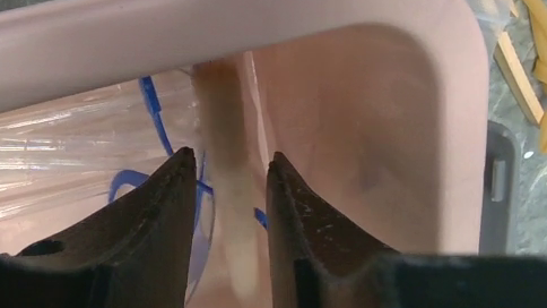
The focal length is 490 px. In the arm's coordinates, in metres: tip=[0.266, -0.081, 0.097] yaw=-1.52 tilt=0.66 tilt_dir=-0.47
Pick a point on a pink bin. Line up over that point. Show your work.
Pink bin: at (113, 31)
Where the gripper would land: (177, 88)
Error right in the image ≈ -0.036 m
Error up in the image ≈ 0.052 m
Image right, in the arm's axes = (cos(yaw), sin(yaw)) = (cos(-1.52), sin(-1.52)) = (0.051, -0.999)
Image up, in the arm's axes = (-sin(yaw), cos(yaw)) = (0.999, 0.051)
Move = error right * image right + error up * image up = -0.036 * (0.051, -0.999) + 0.052 * (0.999, 0.051) = (0.050, 0.039) m
New position = tip + move = (0.266, -0.081) + (0.050, 0.039) = (0.316, -0.042) m
Distance to move = sqrt(0.050^2 + 0.039^2) = 0.063 m
Lined up to begin with (within 0.02 m)? 0.063 >= 0.02, so no
